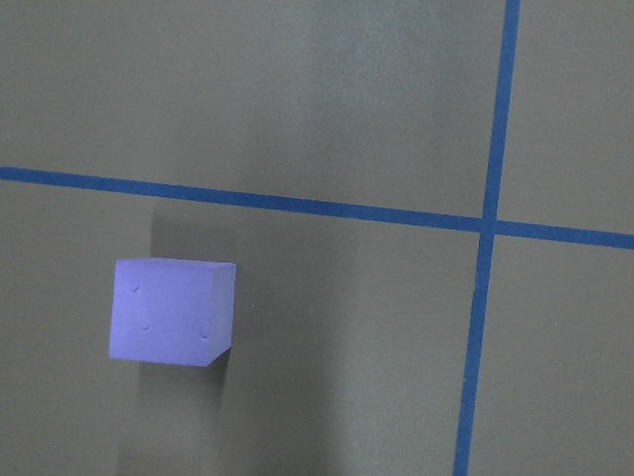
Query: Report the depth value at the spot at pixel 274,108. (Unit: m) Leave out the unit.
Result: 0.340
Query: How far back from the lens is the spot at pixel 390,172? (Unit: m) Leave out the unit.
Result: 0.334
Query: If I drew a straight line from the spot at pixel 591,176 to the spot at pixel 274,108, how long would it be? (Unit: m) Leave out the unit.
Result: 0.231
